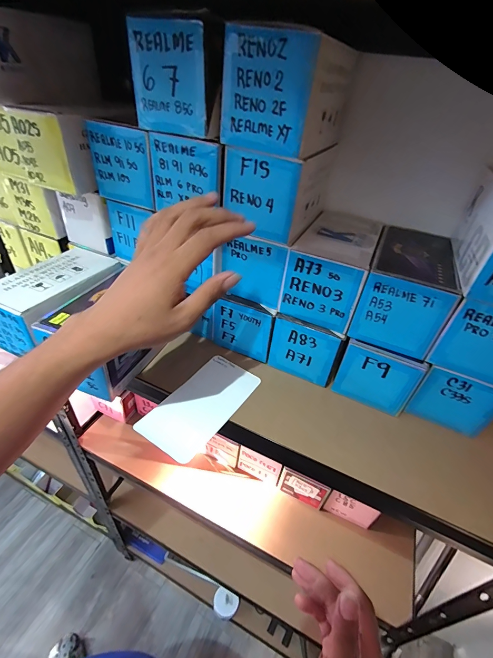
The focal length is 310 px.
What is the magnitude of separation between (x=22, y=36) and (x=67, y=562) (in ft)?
5.245

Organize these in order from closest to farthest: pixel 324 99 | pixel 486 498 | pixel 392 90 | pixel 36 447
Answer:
pixel 324 99 < pixel 486 498 < pixel 392 90 < pixel 36 447

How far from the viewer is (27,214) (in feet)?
1.782

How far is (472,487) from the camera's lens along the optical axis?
38.2 centimetres

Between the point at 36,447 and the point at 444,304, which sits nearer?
the point at 444,304

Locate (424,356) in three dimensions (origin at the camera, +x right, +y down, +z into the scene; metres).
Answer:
(0.216, 0.033, 0.382)

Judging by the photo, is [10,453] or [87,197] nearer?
[10,453]

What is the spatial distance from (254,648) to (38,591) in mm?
811

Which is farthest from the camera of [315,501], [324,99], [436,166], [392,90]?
[315,501]

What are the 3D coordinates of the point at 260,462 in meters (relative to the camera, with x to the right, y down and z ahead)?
(0.031, 0.283, 0.668)

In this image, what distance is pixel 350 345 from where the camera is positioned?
0.409 m

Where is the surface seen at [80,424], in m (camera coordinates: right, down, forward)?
(-0.405, 0.233, 0.766)

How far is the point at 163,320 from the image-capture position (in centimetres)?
27.6

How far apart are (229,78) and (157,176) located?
0.475 ft

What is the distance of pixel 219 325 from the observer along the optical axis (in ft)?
1.613

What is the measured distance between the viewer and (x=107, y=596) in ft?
3.867

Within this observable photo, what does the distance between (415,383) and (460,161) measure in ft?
1.128

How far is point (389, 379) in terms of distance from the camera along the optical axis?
1.333 feet

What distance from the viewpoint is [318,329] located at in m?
0.419

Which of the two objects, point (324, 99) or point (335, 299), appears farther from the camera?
point (335, 299)

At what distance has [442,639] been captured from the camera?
113.7 cm

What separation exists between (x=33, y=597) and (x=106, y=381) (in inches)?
52.69

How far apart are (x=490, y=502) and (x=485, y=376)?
0.479 ft
